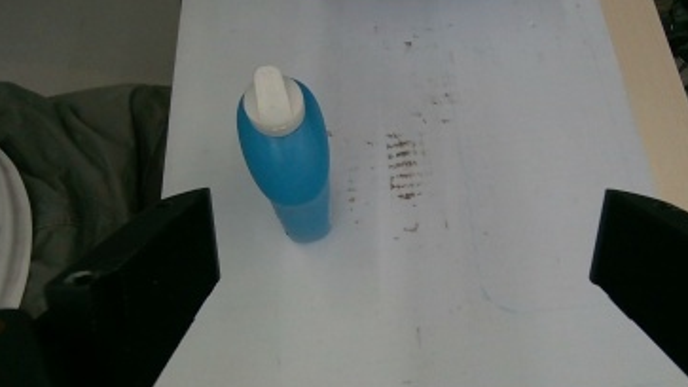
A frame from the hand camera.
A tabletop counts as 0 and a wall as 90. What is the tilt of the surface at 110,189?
~27 deg
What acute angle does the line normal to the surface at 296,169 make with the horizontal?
~43 deg
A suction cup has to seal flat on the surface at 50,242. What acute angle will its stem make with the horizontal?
~64 deg
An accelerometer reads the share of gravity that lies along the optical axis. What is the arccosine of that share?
~17 deg
